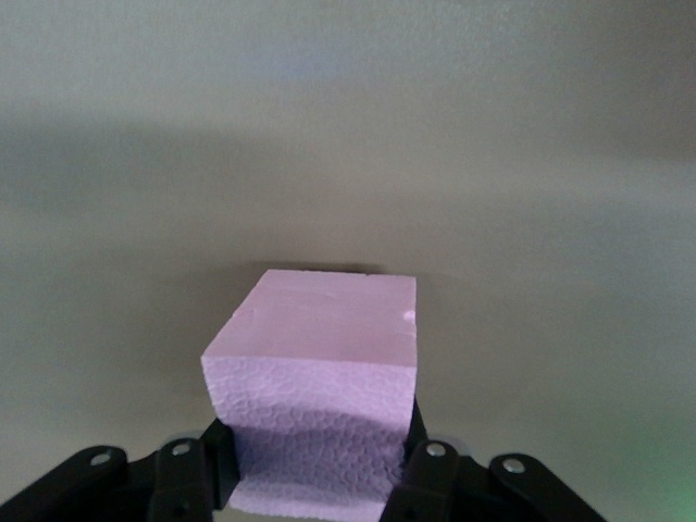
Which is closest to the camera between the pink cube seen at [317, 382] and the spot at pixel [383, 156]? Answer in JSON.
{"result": "pink cube seen at [317, 382]"}
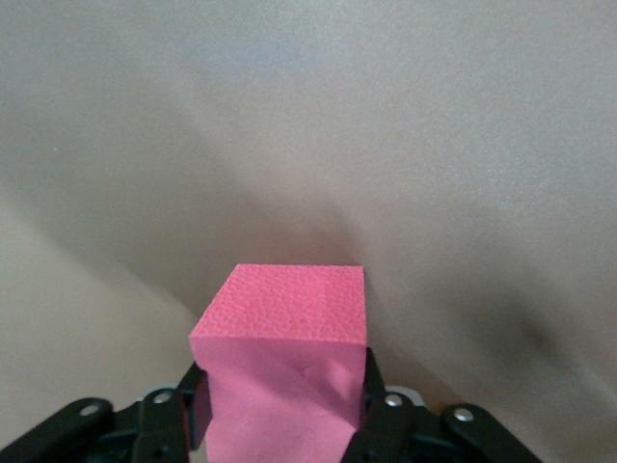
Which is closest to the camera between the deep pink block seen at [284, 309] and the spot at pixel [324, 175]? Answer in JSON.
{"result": "deep pink block seen at [284, 309]"}
